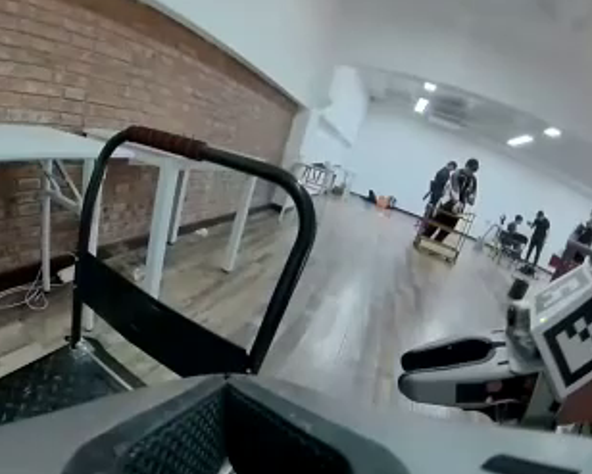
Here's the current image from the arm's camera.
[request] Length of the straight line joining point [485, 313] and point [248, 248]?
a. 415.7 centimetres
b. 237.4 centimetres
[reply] b
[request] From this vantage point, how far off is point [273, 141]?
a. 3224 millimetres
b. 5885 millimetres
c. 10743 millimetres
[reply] a
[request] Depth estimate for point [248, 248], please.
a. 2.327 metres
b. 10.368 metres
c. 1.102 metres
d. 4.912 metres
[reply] a
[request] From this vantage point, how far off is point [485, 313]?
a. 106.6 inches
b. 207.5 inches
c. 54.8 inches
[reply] a
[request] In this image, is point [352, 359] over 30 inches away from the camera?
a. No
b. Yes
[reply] b
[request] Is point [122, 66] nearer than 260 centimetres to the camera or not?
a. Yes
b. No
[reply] a
